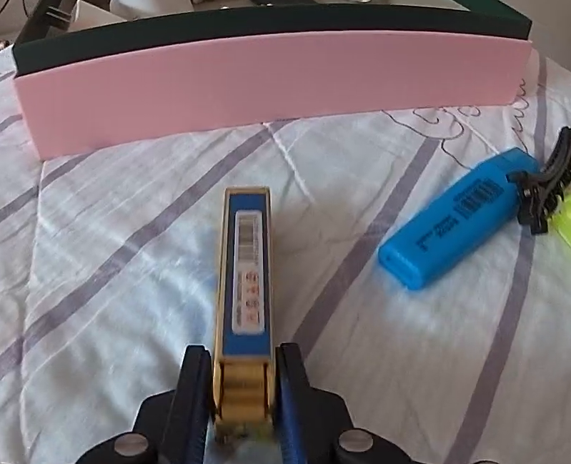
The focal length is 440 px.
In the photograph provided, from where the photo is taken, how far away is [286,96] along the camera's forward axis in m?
0.206

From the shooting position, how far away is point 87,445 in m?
0.099

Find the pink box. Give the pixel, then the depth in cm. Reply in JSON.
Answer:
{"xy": [268, 82], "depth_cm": 19.8}

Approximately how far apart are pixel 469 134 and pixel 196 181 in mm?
148

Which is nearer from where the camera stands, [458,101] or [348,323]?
[348,323]

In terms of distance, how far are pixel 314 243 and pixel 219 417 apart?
0.250 ft

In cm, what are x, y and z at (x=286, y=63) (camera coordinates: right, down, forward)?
(0.2, -7.8, 19.4)

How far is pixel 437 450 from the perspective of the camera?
4.20 inches

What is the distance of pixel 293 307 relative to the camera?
138 millimetres

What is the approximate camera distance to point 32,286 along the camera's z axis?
0.437ft

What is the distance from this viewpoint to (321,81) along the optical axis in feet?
0.676

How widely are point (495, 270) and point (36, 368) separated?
0.163 metres

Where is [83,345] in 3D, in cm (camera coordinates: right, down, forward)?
(-6.1, 3.5, 12.1)

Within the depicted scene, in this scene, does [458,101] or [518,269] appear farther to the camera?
[458,101]

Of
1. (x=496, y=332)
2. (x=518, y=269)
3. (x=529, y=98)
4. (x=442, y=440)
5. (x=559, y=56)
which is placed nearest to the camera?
(x=442, y=440)

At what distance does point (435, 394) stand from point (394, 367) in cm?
1.5

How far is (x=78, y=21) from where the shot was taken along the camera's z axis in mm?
193

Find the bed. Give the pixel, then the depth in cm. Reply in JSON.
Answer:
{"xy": [103, 276], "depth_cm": 14.0}

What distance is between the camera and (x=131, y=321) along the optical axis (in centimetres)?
12.9
